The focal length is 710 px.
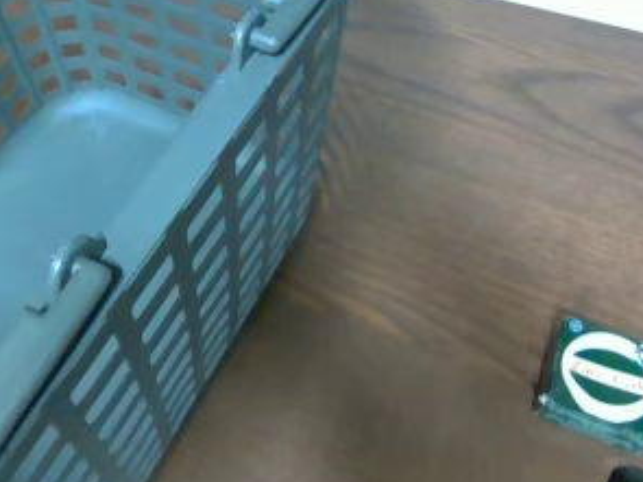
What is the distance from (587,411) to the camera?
427 millimetres

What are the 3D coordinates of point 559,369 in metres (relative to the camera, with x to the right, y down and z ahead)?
(0.141, 0.077, 0.438)

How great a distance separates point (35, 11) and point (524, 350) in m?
0.399

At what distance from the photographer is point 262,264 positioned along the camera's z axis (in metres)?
0.404

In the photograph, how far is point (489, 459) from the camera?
0.433 metres

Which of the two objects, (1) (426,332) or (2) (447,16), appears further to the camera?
(2) (447,16)

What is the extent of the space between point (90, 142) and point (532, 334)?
34.7 cm

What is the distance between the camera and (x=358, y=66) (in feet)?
2.006

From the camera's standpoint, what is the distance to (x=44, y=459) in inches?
8.62

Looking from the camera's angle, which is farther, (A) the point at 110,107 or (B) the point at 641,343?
(A) the point at 110,107

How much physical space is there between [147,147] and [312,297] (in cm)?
17.2

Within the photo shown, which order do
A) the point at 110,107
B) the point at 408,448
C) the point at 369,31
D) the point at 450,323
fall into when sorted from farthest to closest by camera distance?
the point at 369,31 → the point at 110,107 → the point at 450,323 → the point at 408,448

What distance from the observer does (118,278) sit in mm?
186

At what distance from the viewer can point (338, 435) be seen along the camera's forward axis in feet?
1.438

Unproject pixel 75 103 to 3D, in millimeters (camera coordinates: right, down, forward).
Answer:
(-195, -109, 545)

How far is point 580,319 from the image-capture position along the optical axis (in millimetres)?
456

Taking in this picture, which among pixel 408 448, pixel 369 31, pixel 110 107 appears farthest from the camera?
pixel 369 31

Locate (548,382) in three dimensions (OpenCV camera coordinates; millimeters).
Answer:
(134, 85, 438)

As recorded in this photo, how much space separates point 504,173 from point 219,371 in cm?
26.1

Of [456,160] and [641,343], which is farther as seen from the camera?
[456,160]

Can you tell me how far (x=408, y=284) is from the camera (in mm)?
497

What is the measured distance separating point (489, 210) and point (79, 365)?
1.254 feet

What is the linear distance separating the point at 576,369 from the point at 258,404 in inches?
7.63
